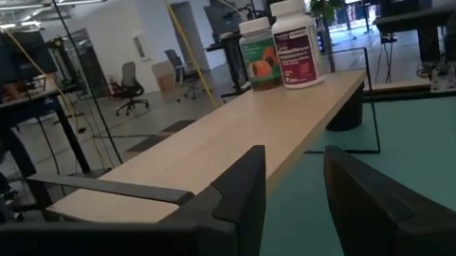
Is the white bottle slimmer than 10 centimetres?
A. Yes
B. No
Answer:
A.
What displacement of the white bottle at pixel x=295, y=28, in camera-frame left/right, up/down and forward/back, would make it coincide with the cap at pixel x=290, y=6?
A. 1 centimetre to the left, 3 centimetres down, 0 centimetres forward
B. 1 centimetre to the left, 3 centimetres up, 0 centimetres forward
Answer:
B.
